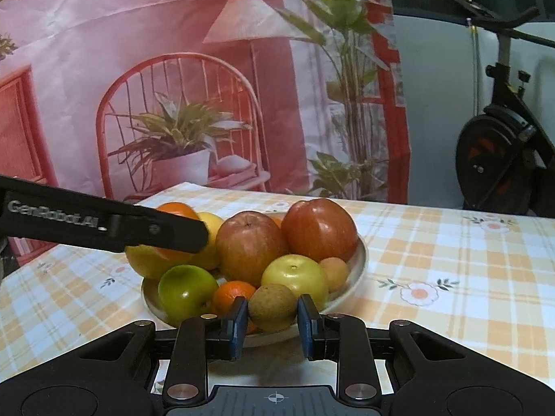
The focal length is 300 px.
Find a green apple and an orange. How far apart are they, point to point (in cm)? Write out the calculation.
Green apple: at (296, 271), depth ≈ 19.6 cm
Orange: at (220, 297), depth ≈ 19.7 cm
Difference in the image plane ≈ 5.4 cm
Depth difference = 19.7 - 19.6 = 0.1 cm
Total distance = √(difference in the image plane² + depth difference²) = √(5.4² + 0.1²) = 5.4 cm
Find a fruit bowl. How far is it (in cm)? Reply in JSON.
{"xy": [357, 264], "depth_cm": 23.4}
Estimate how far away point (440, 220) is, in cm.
32.2
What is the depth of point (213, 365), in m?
0.19
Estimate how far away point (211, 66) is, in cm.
63.2
